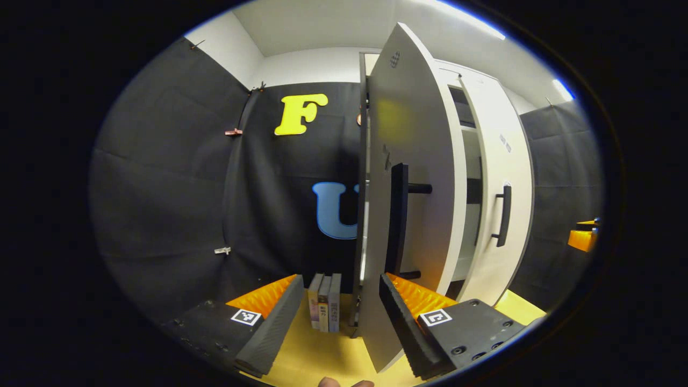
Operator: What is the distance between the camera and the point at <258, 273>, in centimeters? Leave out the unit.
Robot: 83.1
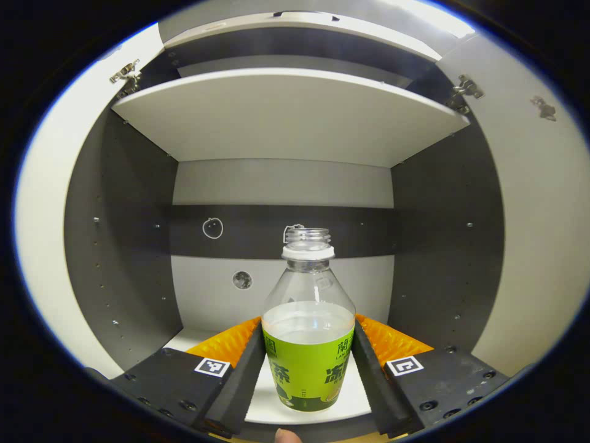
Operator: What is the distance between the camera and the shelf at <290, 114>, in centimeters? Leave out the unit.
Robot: 24.1
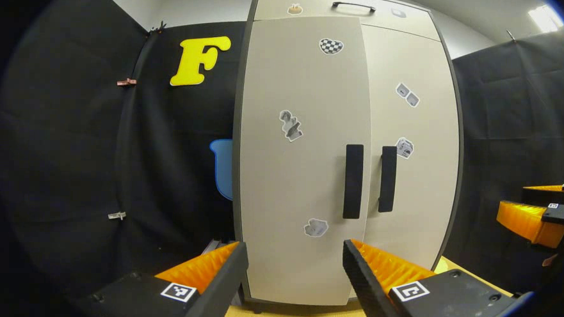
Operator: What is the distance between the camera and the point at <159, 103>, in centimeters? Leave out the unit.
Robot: 87.7
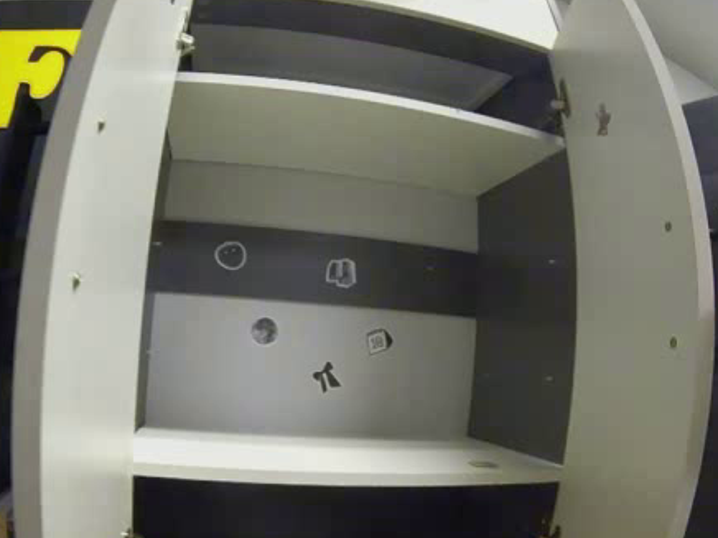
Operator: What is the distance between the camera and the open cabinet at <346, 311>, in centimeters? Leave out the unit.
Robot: 80.5
